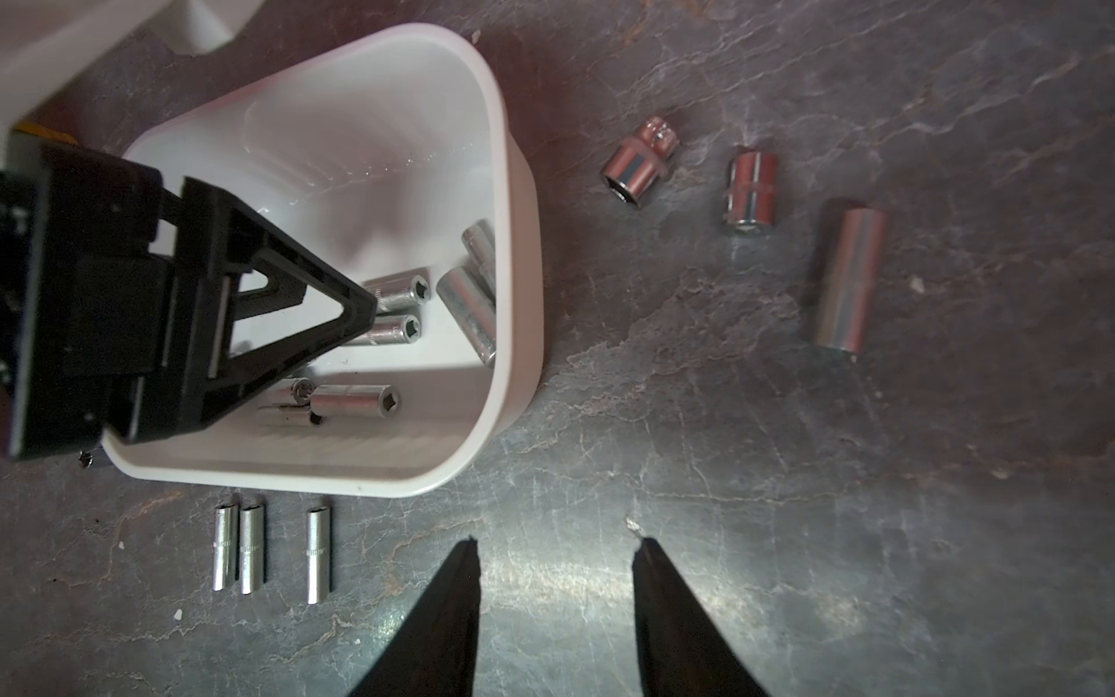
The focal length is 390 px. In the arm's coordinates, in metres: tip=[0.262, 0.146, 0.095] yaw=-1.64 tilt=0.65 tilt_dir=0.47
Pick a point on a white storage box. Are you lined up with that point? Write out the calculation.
White storage box: pixel (366, 146)
Going straight down, the gripper lands at: (623, 481)
Gap right in the image ~ -0.129 m
Gap up in the image ~ 0.155 m
Image right, in the arm's axes = (cos(yaw), sin(yaw)) = (cos(-1.64), sin(-1.64)) = (-0.069, -0.998)
Image up, in the arm's axes = (-sin(yaw), cos(yaw)) = (0.998, -0.069)
Move = gap right * image right + gap up * image up = -0.129 * (-0.069, -0.998) + 0.155 * (0.998, -0.069) = (0.164, 0.118) m
Target = tip + move = (0.262, 0.146) + (0.164, 0.118) = (0.426, 0.264) m
Distance to move = sqrt(0.164**2 + 0.118**2) = 0.202 m
Lined up (within 0.02 m)? 0.202 >= 0.02, so no
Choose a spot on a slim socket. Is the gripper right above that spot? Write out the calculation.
Slim socket: pixel (319, 514)
Going straight down, the gripper lands at: (623, 481)
Gap right in the image ~ -0.174 m
Gap up in the image ~ -0.031 m
Image right, in the arm's axes = (cos(yaw), sin(yaw)) = (cos(-1.64), sin(-1.64)) = (-0.069, -0.998)
Image up, in the arm's axes = (-sin(yaw), cos(yaw)) = (0.998, -0.069)
Move = gap right * image right + gap up * image up = -0.174 * (-0.069, -0.998) + (-0.031) * (0.998, -0.069) = (-0.019, 0.176) m
Target = tip + move = (0.262, 0.146) + (-0.019, 0.176) = (0.243, 0.322) m
Distance to move = sqrt((-0.019)**2 + 0.176**2) = 0.177 m
Lined up (within 0.02 m)? 0.177 >= 0.02, so no
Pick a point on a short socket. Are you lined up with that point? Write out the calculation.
Short socket: pixel (636, 165)
Going straight down, the gripper lands at: (623, 481)
Gap right in the image ~ 0.010 m
Gap up in the image ~ 0.124 m
Image right, in the arm's axes = (cos(yaw), sin(yaw)) = (cos(-1.64), sin(-1.64)) = (-0.069, -0.998)
Image up, in the arm's axes = (-sin(yaw), cos(yaw)) = (0.998, -0.069)
Move = gap right * image right + gap up * image up = 0.010 * (-0.069, -0.998) + 0.124 * (0.998, -0.069) = (0.123, -0.019) m
Target = tip + move = (0.262, 0.146) + (0.123, -0.019) = (0.385, 0.127) m
Distance to move = sqrt(0.123**2 + (-0.019)**2) = 0.124 m
Lined up (within 0.02 m)? 0.124 >= 0.02, so no
